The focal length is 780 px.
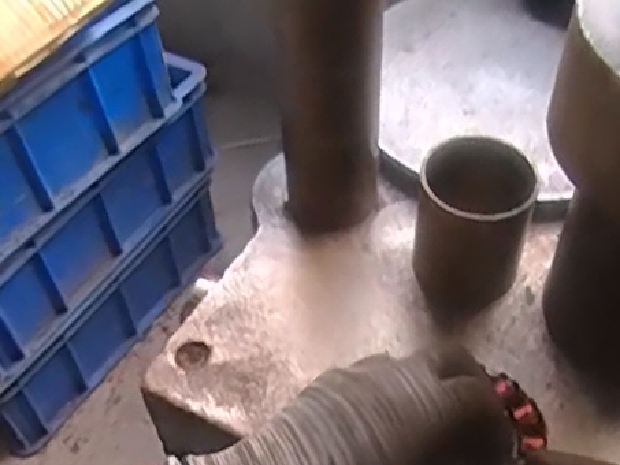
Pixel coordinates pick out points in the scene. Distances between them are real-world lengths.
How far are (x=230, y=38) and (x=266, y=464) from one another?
3.628 feet

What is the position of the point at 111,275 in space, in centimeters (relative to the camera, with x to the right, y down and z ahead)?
(-23.3, 5.1, 92.1)

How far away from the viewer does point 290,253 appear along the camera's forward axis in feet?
1.764

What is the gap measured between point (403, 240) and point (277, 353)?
0.406 ft

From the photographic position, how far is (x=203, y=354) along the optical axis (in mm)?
491

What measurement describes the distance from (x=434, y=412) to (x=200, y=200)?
0.740 metres

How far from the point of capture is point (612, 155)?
33.4 centimetres

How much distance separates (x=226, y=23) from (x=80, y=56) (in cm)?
62.6

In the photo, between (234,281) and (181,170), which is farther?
(181,170)

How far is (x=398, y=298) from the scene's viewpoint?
50.6 cm

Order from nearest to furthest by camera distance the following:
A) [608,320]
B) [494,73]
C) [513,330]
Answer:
[608,320] < [513,330] < [494,73]

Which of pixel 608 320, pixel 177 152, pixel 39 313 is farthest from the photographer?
pixel 177 152

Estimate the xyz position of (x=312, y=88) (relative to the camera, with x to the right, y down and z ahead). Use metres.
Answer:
(0.002, -0.089, 0.479)

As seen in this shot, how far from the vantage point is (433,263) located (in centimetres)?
49.9

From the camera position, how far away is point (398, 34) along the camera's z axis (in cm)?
65.1

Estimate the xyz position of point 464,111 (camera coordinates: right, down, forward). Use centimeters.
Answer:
(11.9, -9.3, 59.4)

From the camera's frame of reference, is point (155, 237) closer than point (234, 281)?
No

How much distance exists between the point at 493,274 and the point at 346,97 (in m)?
0.144

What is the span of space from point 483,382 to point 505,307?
0.488ft

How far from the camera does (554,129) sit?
0.374 metres

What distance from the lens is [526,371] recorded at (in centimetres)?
46.6

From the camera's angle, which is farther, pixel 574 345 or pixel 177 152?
pixel 177 152

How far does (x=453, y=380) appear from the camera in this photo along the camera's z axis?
0.346m
